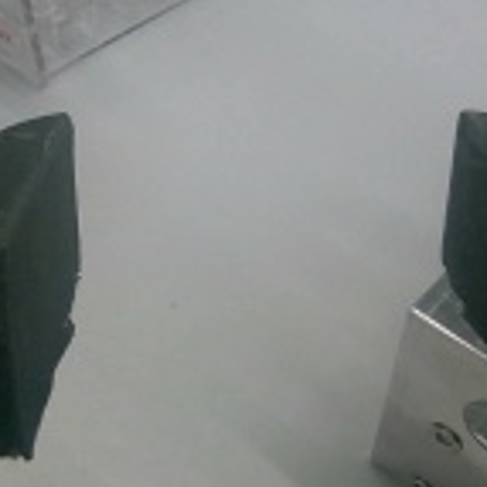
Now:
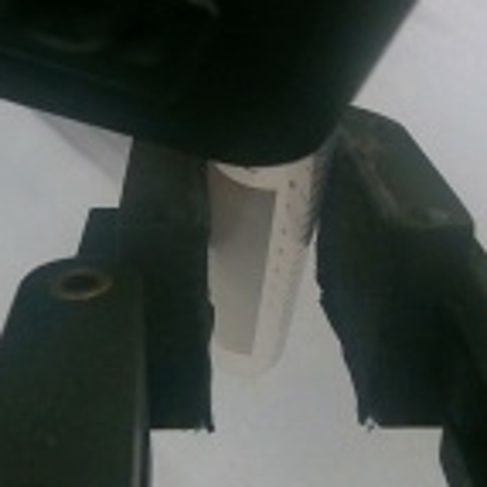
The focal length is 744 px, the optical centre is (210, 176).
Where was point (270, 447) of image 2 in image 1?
[105, 267]
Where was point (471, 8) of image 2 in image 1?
out of view
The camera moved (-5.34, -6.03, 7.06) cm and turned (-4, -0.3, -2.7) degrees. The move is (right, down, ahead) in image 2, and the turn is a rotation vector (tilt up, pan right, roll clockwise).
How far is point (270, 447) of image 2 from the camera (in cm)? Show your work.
In image 1: (105, 267)
Lens distortion: small
With the camera's turn undone = (105, 267) rotated by (4, 0.3, 2.7) degrees = (107, 210)
Parallax in y = 210 - 447 = -237 px
Pixels from centre = 210 - 176 = 34 px
Depth = (focal length × move down - pixels from centre × move ahead) / parallax = (744 × (-6.03) - 34 × 7.06) / (-237) = (-4486.32 - 240.04) / (-237) = -4726.36 / (-237) = 19.9 cm
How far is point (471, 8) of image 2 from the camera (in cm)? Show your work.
In image 1: out of view, so can't triangulate
Depth by eye ≈ 33.1 cm
